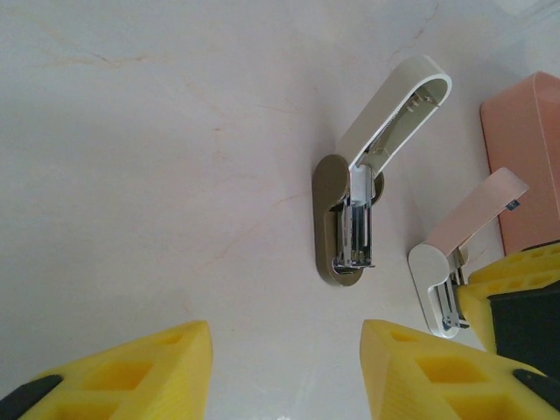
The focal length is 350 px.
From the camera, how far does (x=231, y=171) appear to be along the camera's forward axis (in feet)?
0.517

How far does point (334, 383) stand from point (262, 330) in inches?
2.01

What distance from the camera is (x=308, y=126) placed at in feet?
0.615

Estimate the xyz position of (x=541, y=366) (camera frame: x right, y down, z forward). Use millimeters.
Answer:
(118, 71, 155)

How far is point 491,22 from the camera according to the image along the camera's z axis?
343 mm

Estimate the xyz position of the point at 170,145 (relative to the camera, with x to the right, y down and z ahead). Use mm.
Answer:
(-46, -27, 144)

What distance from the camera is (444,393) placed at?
57mm

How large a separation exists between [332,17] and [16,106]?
176mm

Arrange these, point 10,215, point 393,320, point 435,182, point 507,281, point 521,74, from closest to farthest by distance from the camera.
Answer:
point 10,215 < point 507,281 < point 393,320 < point 435,182 < point 521,74

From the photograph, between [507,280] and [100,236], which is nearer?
[100,236]

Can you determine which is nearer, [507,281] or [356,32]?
[507,281]

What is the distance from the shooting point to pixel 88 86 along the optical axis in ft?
0.426

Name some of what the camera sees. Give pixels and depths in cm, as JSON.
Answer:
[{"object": "grey stapler", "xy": [350, 220], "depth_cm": 16.9}]

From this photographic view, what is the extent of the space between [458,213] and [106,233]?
0.169 metres

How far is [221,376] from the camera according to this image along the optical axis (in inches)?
5.55

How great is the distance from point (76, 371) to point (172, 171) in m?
0.091

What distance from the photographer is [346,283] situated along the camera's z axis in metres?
0.174

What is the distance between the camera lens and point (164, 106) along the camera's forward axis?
14.5 centimetres
